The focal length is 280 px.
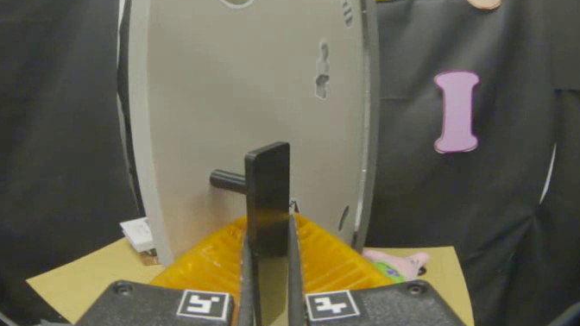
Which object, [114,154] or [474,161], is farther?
[114,154]

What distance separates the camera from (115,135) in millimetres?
1129

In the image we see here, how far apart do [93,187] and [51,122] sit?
387 millimetres

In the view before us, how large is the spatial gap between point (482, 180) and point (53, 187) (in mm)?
1697

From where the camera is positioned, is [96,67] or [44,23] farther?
[96,67]

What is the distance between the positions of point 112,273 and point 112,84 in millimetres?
934

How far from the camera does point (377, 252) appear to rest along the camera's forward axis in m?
0.734

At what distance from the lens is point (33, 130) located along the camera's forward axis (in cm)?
77.1

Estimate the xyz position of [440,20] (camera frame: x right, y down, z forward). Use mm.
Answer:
(532, -524, 746)

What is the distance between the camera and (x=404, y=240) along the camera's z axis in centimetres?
104.5

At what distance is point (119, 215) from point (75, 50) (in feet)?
2.984

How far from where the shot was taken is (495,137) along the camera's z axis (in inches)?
32.16

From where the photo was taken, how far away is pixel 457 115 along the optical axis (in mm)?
832

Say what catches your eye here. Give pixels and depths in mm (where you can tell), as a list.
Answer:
- pink shoe [399, 266]: 656 mm
- tan worktop [89, 282]: 633 mm
- narrow frame strip [370, 97]
- short stub [227, 178]
- door [243, 78]
- handle [267, 207]

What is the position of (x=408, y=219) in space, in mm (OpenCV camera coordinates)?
(456, 265, 1013)

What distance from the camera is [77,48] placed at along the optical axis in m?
0.855

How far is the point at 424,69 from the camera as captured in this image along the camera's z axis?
0.827 meters
